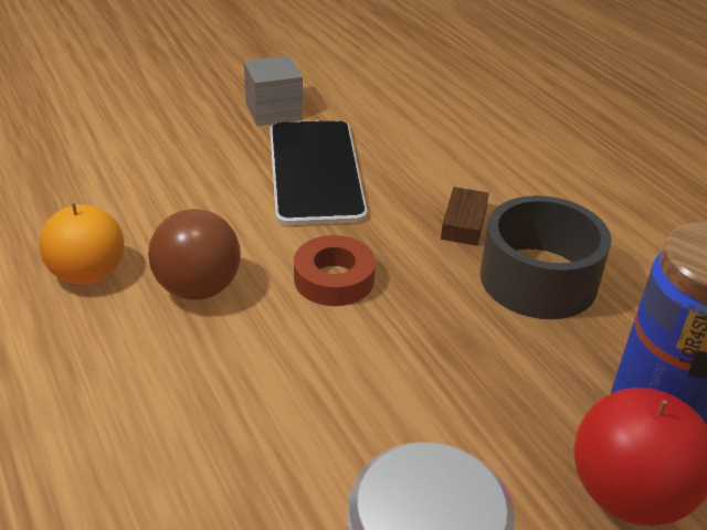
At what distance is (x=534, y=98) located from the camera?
895 millimetres

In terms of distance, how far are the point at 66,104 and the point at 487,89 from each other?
0.433 m

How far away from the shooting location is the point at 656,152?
819mm

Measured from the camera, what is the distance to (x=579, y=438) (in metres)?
0.492

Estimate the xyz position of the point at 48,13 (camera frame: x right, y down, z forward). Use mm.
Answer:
(-365, -300, 1020)

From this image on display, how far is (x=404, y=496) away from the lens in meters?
0.379

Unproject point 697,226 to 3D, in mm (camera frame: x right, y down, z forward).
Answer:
(202, -22, 500)

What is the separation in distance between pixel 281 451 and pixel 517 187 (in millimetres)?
355

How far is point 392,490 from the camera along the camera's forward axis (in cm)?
38.1

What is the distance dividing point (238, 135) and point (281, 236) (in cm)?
16.6

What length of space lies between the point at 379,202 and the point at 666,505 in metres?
0.367

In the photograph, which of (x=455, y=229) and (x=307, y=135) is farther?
(x=307, y=135)

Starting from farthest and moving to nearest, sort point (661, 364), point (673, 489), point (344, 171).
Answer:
point (344, 171), point (661, 364), point (673, 489)

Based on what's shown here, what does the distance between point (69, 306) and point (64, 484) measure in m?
0.160

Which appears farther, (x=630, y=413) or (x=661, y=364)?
(x=661, y=364)

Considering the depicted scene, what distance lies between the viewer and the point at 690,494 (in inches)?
18.10

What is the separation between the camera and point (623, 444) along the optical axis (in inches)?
18.26

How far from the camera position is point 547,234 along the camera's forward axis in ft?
2.250

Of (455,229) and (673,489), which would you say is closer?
(673,489)

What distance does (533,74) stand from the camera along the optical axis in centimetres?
93.7

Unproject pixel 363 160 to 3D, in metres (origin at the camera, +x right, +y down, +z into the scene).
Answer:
(0.010, -0.097, 0.793)

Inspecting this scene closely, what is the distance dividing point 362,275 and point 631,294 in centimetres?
20.9

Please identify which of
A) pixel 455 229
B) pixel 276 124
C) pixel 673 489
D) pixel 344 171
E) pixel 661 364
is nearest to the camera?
pixel 673 489
